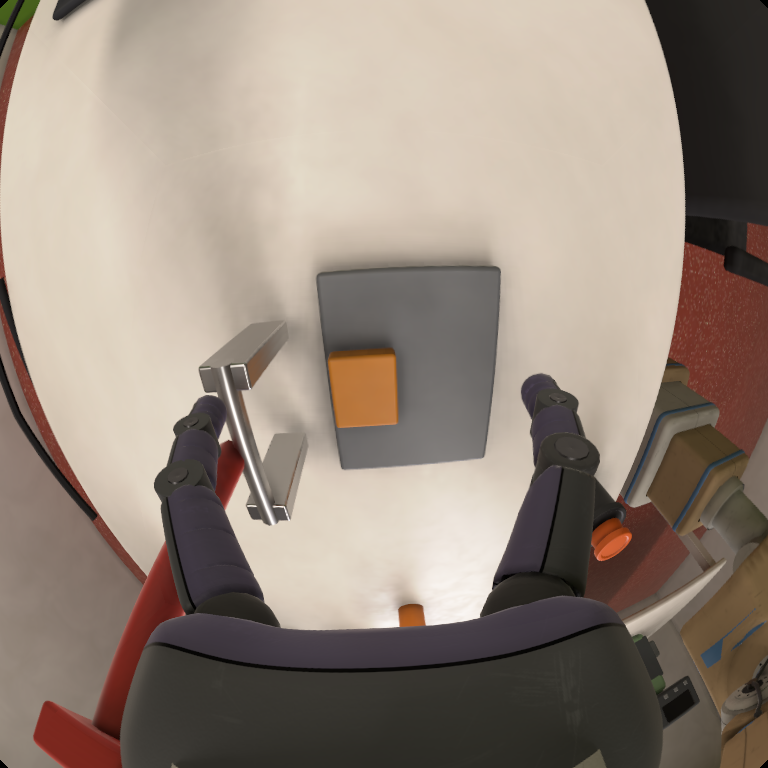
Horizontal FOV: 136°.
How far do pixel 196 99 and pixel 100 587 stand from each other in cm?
278.3

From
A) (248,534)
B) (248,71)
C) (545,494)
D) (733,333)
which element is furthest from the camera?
(733,333)

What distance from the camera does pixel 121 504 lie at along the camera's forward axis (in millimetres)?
343

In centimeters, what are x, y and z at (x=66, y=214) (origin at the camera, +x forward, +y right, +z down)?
(18.2, -32.5, -17.3)

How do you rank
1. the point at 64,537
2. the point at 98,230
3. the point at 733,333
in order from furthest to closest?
the point at 64,537, the point at 733,333, the point at 98,230

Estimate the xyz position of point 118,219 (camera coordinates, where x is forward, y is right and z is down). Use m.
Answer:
(0.197, -0.242, -0.150)

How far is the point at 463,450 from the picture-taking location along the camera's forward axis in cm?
29.3

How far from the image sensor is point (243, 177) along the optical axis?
0.653ft

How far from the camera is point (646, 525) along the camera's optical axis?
67.94 inches

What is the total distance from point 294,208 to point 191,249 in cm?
9.4

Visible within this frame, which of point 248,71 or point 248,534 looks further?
point 248,534

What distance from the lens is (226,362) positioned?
6.06 inches

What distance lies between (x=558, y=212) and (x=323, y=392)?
25.9 cm

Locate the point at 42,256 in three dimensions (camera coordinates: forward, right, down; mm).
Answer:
(194, -381, -142)

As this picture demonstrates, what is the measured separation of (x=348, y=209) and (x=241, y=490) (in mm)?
305

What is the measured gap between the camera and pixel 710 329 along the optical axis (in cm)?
107.2

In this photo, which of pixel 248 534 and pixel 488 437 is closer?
pixel 488 437

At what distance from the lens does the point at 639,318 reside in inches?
10.27

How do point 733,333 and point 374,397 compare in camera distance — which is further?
point 733,333

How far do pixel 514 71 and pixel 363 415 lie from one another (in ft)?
1.059

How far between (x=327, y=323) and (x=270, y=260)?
7.0cm

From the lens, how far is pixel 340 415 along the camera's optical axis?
0.819 ft

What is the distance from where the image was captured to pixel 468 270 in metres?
0.224
